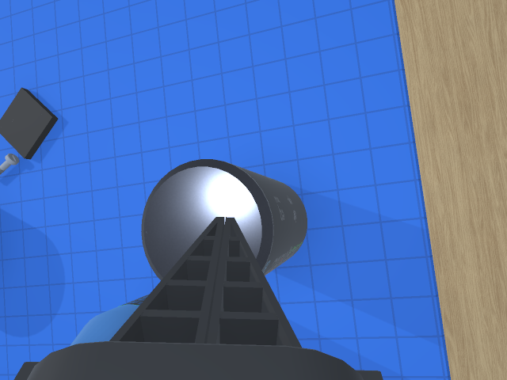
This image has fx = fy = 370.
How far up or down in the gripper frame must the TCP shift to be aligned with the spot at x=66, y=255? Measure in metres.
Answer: 0.125 m down.
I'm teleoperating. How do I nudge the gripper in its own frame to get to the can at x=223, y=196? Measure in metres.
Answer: 0.001 m to the left / 0.008 m up / 0.011 m forward.
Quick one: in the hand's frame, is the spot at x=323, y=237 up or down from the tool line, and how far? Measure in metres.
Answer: 0.073 m down.
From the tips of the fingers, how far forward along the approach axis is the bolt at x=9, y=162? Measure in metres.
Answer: 0.179 m.
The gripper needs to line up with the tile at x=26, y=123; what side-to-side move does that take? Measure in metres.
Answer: 0.200 m to the left.
